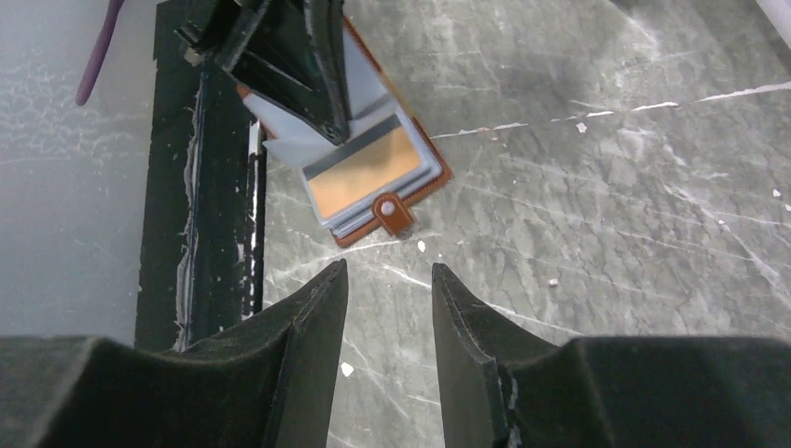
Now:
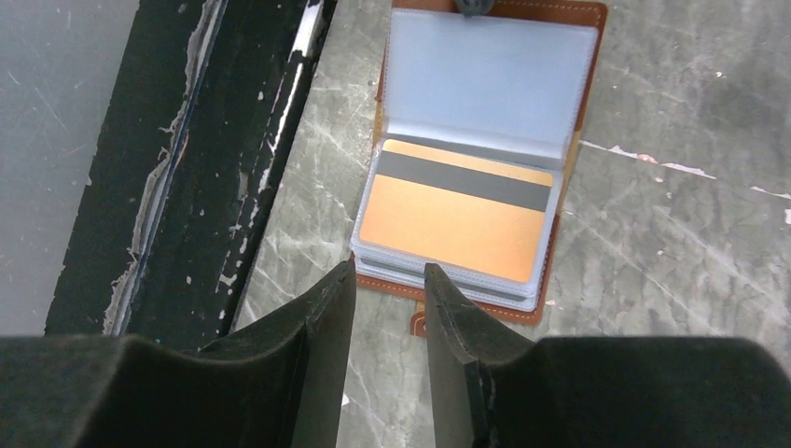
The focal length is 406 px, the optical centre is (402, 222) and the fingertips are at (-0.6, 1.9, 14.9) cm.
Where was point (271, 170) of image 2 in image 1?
[256, 232]
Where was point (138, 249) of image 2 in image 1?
[182, 320]
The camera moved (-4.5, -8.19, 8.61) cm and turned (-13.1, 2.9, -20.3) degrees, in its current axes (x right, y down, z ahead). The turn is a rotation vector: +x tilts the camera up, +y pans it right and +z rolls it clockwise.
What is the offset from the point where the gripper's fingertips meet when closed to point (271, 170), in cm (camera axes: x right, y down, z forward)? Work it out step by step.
Match in image 1: (256, 232)
Lens distortion: small
With the camera's turn undone = (256, 232) rotated by (13.1, -2.9, 20.3) degrees = (250, 81)
Parallax in y = 81 - 170 = -89 px
Pixels from centre = 81 - 222 = -141 px
Depth = (focal length × move down - pixels from centre × move ahead) / parallax = (406 × (-8.19) - (-141) × 8.61) / (-89) = (-3325.14 - (-1214.01)) / (-89) = -2111.13 / (-89) = 23.7 cm
Right of the camera = (x - centre x) × depth / focal length = (271 - 402) × 23.7 / 406 = -7.6 cm
Down from the camera = (y - centre y) × depth / focal length = (170 - 222) × 23.7 / 406 = -3.0 cm
Offset = (right, down, depth) - fingertips = (-7.6, -3.0, 23.7) - (-0.6, 1.9, 14.9) = (-7.0, -4.9, 8.8) cm
Would the fingertips close on that exact spot? no
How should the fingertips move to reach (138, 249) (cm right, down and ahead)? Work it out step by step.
Match in image 1: (182, 320)
Lens distortion: small
With the camera's turn undone = (182, 320) rotated by (13.1, -2.9, 20.3) degrees = (152, 141)
Parallax in y = 141 - 249 = -108 px
Pixels from centre = 141 - 222 = -81 px
Depth = (focal length × move down - pixels from centre × move ahead) / parallax = (406 × (-8.19) - (-81) × 8.61) / (-108) = (-3325.14 - (-697.41)) / (-108) = -2627.73 / (-108) = 24.3 cm
Right of the camera ≈ -16.0 cm
Down from the camera ≈ 1.7 cm
Offset = (right, down, depth) - fingertips = (-16.0, 1.7, 24.3) - (-0.6, 1.9, 14.9) = (-15.4, -0.2, 9.4) cm
Would the fingertips close on that exact spot? no
